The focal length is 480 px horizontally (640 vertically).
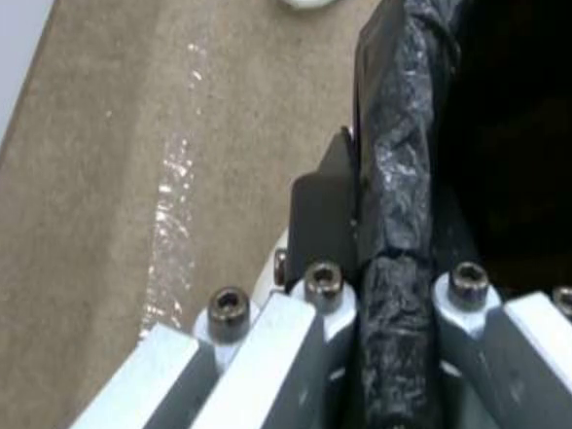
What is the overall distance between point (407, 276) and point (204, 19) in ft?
2.076

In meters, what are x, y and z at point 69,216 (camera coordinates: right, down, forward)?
(-0.240, 0.001, 0.551)

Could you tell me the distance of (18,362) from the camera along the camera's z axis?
48.9 cm

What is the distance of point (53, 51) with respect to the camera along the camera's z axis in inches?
25.29

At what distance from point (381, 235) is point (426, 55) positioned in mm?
37

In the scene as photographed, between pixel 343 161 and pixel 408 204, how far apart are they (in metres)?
0.028

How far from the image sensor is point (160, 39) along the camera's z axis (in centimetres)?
65.7

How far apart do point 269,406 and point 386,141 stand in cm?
5.3

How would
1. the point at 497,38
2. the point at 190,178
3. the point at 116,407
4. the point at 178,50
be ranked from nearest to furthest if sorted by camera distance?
the point at 116,407, the point at 497,38, the point at 190,178, the point at 178,50

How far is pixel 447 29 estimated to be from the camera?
11.2 cm

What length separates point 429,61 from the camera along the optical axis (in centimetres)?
11.0

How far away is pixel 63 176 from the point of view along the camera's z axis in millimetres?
571

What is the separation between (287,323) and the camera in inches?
3.34

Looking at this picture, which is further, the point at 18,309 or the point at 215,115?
the point at 215,115

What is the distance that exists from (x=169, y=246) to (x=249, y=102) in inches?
7.00

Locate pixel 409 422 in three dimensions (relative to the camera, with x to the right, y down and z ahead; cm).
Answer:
(2.2, 2.8, 8.7)

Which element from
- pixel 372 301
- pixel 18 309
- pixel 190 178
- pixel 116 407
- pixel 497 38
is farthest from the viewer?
pixel 190 178

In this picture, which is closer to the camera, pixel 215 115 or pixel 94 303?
pixel 94 303

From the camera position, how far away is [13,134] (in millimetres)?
589

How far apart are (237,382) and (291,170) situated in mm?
515

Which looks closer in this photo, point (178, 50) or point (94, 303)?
point (94, 303)

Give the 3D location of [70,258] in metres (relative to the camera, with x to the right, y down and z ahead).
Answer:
(-0.230, 0.034, 0.532)

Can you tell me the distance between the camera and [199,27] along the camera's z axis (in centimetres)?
66.8
